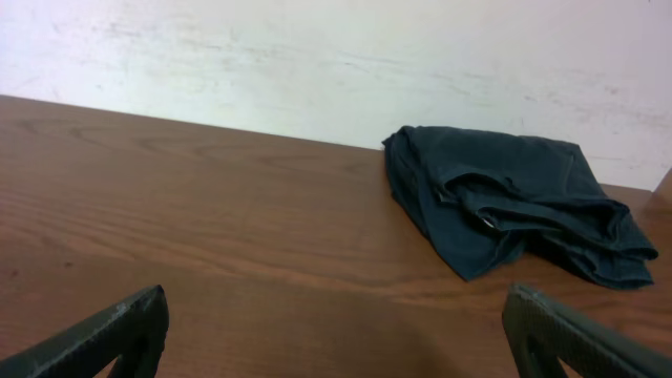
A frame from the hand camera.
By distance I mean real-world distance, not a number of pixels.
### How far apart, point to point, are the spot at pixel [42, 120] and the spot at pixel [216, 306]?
Approx. 20.5 inches.

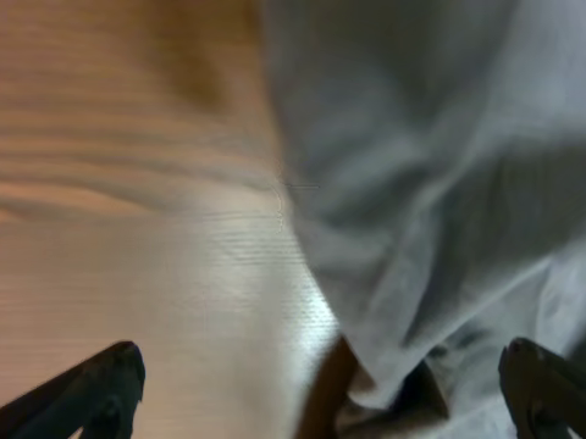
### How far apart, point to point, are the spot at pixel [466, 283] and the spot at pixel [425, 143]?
Approx. 3.0 inches.

